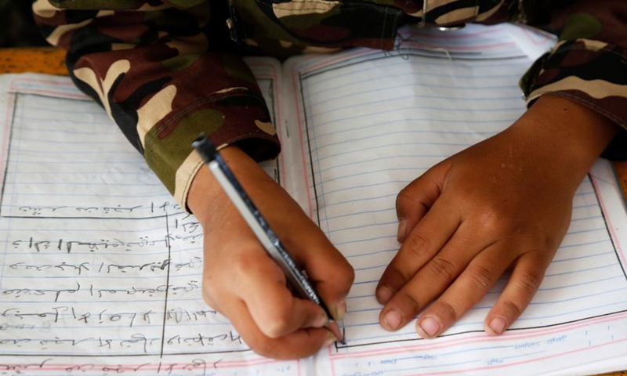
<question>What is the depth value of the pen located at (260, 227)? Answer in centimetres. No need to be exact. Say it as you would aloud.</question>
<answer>Forty-five centimetres</answer>
